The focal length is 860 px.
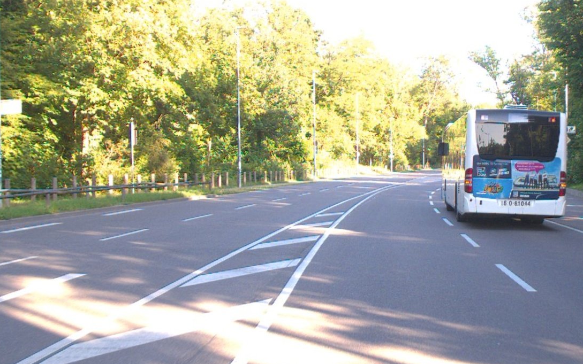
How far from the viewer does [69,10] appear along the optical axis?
32809 millimetres

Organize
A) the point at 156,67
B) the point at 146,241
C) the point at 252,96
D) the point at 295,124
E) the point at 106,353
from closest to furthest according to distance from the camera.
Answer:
the point at 106,353 < the point at 146,241 < the point at 156,67 < the point at 252,96 < the point at 295,124

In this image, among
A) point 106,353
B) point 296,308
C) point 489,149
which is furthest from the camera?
point 489,149

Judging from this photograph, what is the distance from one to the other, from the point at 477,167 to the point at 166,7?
84.4ft

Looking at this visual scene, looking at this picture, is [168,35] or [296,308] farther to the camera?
[168,35]

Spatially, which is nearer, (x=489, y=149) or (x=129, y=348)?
(x=129, y=348)

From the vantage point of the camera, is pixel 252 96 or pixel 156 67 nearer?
pixel 156 67

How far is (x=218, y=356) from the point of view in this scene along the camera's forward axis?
7223mm

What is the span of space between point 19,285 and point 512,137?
12.4m

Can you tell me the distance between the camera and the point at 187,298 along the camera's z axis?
10.5 m

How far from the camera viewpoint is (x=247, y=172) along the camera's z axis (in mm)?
64980

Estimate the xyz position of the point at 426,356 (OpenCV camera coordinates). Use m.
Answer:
(1.14, 1.40, 7.23)

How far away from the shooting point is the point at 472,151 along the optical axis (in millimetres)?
20343

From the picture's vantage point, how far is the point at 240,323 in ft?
28.7

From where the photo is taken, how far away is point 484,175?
20.3 meters

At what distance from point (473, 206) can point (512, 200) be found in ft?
3.04

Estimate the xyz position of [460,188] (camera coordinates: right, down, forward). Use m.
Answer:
(4.52, 0.17, 22.82)

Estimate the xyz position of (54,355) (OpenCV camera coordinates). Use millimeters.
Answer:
(-1930, 1356, 7391)

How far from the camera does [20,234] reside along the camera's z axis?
20.2m

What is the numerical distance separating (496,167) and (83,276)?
36.3 ft

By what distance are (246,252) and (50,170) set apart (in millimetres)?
20542

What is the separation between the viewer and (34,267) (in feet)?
45.2

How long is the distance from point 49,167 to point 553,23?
2793cm
